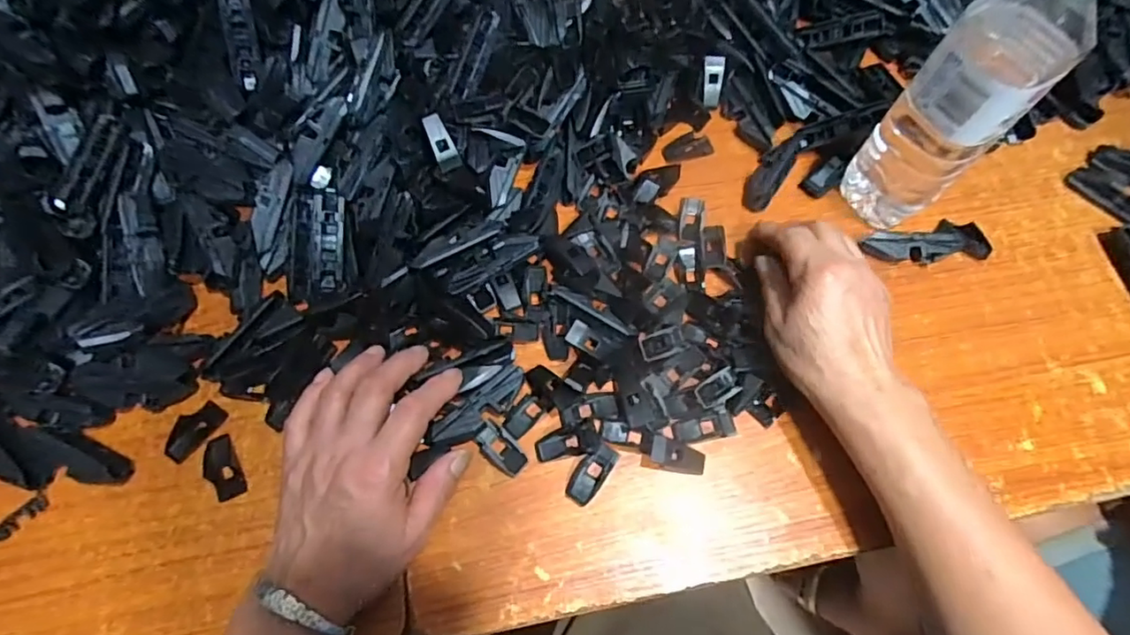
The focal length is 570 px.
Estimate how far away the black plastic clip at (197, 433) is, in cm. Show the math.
Opposite edges: (165, 455), (217, 404)
Actual size ≈ 4.9 cm
Apparent size = √((217 − 165)² + (455 − 404)²) = 73 px
Distance = focal length × actual size / apparent size = 570 × 4.9 / 73 = 38.3 cm
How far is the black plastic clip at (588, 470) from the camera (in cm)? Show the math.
Opposite edges: (608, 445), (573, 500)
Actual size ≈ 4.4 cm
Apparent size = √((608 − 573)² + (500 − 445)²) = 65 px
Distance = focal length × actual size / apparent size = 570 × 4.4 / 65 = 38.6 cm
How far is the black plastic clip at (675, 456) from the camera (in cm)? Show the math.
Opposite edges: (638, 447), (705, 460)
Actual size ≈ 4.5 cm
Apparent size = √((705 − 638)² + (460 − 447)²) = 68 px
Distance = focal length × actual size / apparent size = 570 × 4.5 / 68 = 37.7 cm
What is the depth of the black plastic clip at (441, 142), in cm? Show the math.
Opposite edges: (429, 114), (452, 169)
Actual size ≈ 4.3 cm
Apparent size = √((452 − 429)² + (169 − 114)²) = 60 px
Distance = focal length × actual size / apparent size = 570 × 4.3 / 60 = 40.9 cm
